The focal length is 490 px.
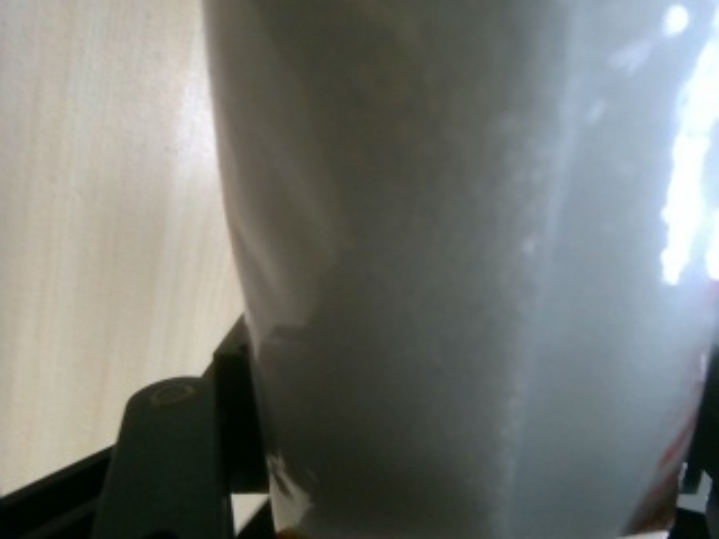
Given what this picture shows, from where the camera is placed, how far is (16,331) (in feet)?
0.551

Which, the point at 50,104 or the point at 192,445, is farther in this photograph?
the point at 50,104

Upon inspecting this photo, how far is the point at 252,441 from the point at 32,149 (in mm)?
133

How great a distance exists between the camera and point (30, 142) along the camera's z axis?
0.157 meters

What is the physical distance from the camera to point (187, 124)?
0.225 m

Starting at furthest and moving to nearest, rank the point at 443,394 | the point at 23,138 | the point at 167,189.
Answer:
1. the point at 167,189
2. the point at 23,138
3. the point at 443,394

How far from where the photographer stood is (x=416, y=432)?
6.2cm

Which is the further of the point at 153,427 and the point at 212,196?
the point at 212,196

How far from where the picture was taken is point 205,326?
279mm

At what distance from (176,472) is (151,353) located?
19.4cm

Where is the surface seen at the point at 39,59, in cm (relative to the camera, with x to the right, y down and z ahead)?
(-9.6, -6.3, 15.4)

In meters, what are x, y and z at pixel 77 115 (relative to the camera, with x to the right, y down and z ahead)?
(-0.094, -0.052, 0.171)

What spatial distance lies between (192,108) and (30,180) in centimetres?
8.4

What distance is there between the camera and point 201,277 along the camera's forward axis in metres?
0.264

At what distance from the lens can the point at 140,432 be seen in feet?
0.221

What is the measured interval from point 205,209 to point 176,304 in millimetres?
49

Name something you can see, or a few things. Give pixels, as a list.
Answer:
- bag [463, 279]

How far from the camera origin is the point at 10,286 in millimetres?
162
